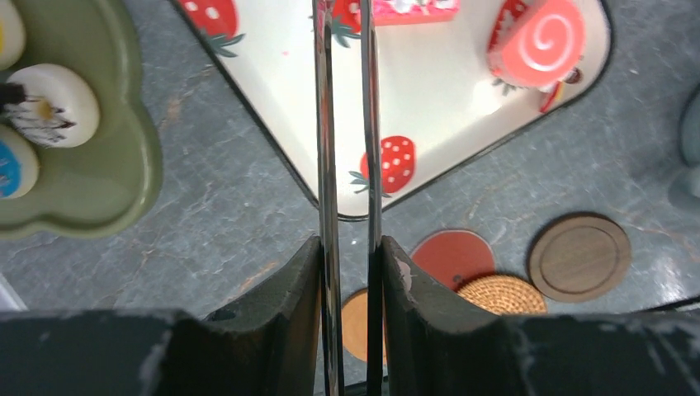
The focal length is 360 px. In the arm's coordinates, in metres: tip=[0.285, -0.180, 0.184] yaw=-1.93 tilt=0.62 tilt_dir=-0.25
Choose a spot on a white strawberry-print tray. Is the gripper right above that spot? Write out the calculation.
White strawberry-print tray: pixel (451, 109)
Where the gripper would land: (367, 168)
Gap right in the image ~ 0.069 m
Gap up in the image ~ 0.050 m
Image right, in the arm's axes = (cos(yaw), sin(yaw)) = (cos(-1.93), sin(-1.93)) = (-0.352, -0.936)
Image up, in the arm's axes = (-sin(yaw), cos(yaw)) = (0.936, -0.352)
Move = gap right * image right + gap up * image up = 0.069 * (-0.352, -0.936) + 0.050 * (0.936, -0.352) = (0.023, -0.082) m
Target = tip + move = (0.285, -0.180) + (0.023, -0.082) = (0.308, -0.262) m
Length of the move = sqrt(0.023**2 + (-0.082)**2) = 0.085 m
Lined up (within 0.02 m)? 0.085 >= 0.02, so no
